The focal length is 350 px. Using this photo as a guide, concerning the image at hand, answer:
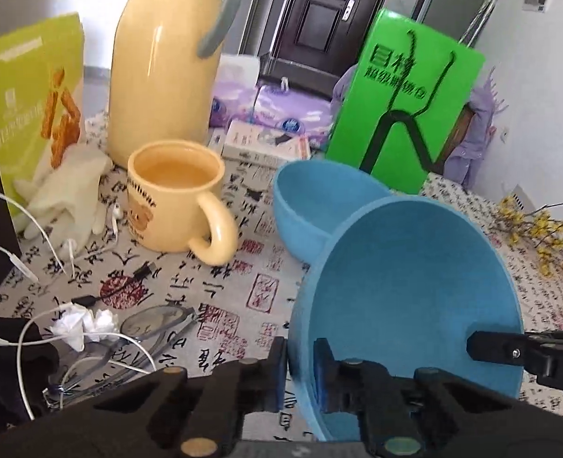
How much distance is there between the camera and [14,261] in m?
0.213

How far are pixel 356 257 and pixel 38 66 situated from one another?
355 mm

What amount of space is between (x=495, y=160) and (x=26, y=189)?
6.758 ft

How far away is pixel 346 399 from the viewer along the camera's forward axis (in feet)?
0.296

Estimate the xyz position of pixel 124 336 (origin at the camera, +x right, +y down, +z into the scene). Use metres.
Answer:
(-0.111, 0.072, 0.217)

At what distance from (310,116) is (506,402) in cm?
53.5

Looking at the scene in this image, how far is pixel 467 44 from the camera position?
2.301 meters

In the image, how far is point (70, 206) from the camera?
0.996 ft

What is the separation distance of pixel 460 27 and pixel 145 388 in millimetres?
3159

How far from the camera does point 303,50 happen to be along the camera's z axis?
4175 mm

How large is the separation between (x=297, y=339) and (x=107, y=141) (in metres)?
0.407

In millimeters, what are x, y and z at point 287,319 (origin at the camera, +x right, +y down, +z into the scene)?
(5, 80, 299)

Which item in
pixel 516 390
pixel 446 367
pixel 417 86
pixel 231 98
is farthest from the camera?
pixel 231 98

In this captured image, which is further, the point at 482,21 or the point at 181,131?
the point at 482,21

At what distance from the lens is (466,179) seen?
1126mm

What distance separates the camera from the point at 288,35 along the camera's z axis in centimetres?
407.6

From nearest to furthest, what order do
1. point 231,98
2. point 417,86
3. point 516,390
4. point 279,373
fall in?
point 279,373 < point 516,390 < point 417,86 < point 231,98

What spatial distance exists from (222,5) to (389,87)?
0.275m

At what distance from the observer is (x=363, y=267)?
0.622 feet

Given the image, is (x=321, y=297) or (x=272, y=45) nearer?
(x=321, y=297)

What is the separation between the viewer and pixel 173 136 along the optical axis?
1.302ft

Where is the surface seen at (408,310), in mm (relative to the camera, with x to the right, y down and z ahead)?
(77, 49, 197)

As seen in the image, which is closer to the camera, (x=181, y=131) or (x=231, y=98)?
(x=181, y=131)
